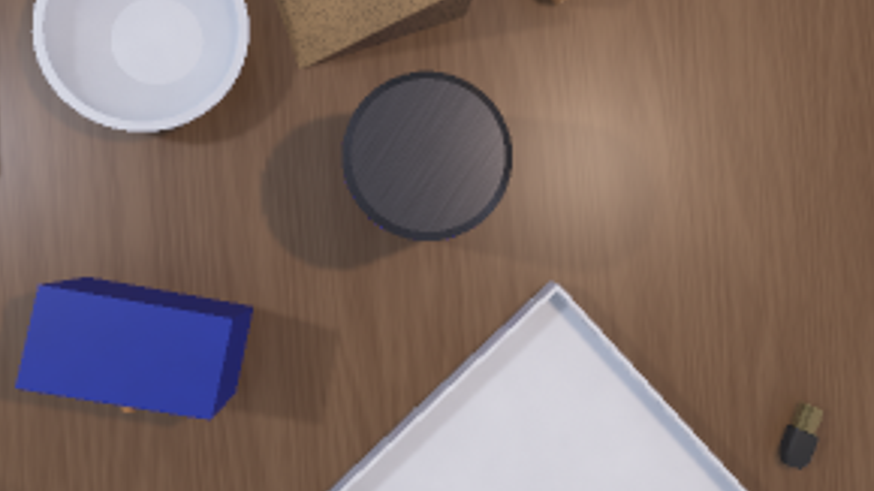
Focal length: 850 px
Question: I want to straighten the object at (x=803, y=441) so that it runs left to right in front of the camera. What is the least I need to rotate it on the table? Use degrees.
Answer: approx. 68 deg

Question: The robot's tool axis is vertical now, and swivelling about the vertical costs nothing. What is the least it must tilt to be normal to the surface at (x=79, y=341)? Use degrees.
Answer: approx. 0 deg

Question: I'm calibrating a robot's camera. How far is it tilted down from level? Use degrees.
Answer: approx. 86 deg

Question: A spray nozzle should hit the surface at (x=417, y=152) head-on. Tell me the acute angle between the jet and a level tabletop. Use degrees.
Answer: approx. 90 deg

